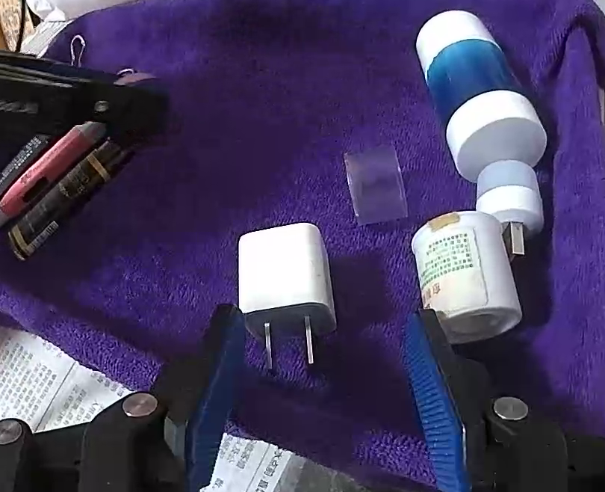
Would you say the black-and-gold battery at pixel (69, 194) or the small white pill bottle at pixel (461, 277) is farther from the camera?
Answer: the black-and-gold battery
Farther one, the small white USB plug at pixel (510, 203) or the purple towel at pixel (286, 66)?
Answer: the purple towel
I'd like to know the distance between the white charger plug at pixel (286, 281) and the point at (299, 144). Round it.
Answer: 8 centimetres
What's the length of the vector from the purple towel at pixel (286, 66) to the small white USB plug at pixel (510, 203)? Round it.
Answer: 15 centimetres
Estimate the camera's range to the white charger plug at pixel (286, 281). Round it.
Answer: 13 centimetres
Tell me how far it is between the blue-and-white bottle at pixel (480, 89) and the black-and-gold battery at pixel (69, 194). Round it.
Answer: 19 centimetres
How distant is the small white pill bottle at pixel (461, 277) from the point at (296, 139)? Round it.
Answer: 11 centimetres
